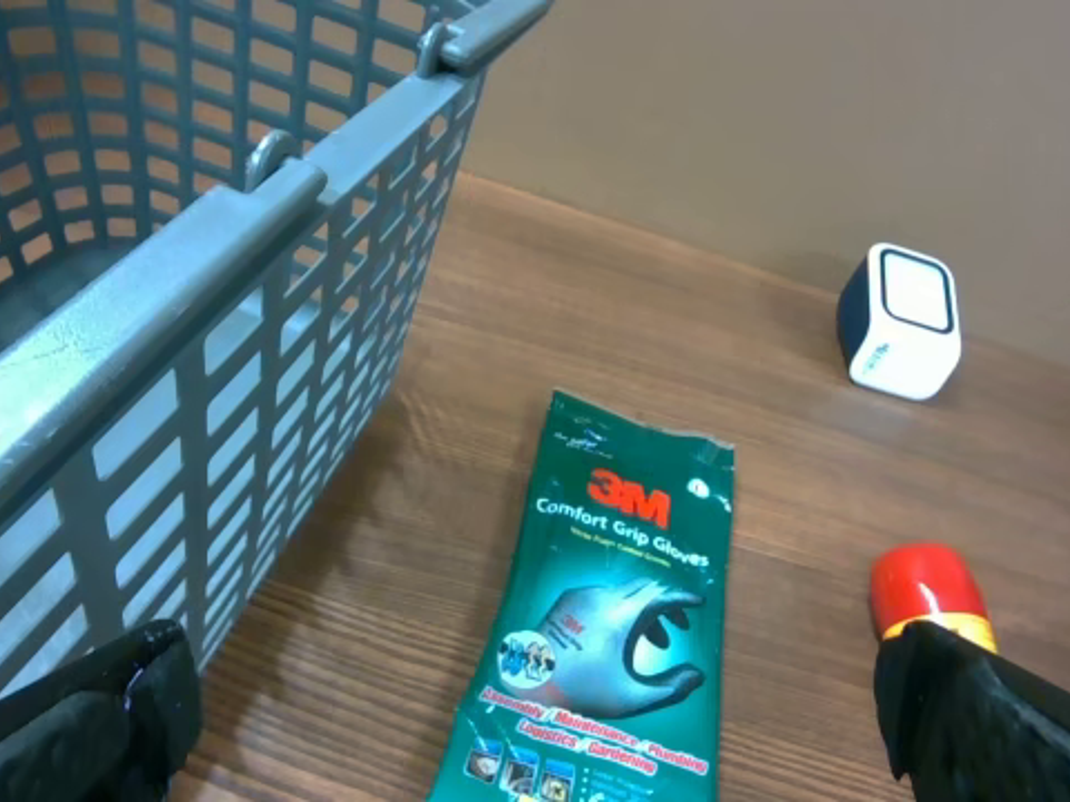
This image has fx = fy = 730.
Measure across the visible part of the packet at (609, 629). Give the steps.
Real size ~ 12.3 cm
Edge pixels: (505, 598), (718, 663)
Size in pixels = sqrt((718 - 505)**2 + (663 - 598)**2) = 223 px
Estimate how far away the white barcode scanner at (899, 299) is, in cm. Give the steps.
Real size ~ 13.7 cm
Edge pixels: (899, 248), (899, 395)
Size in pixels = 395 - 248 = 147 px
Depth = focal length * real size / size in pixels = 730 * 13.7 / 147 = 68.0 cm
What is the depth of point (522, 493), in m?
0.47
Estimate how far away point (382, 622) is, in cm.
38.0
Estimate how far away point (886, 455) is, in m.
0.59
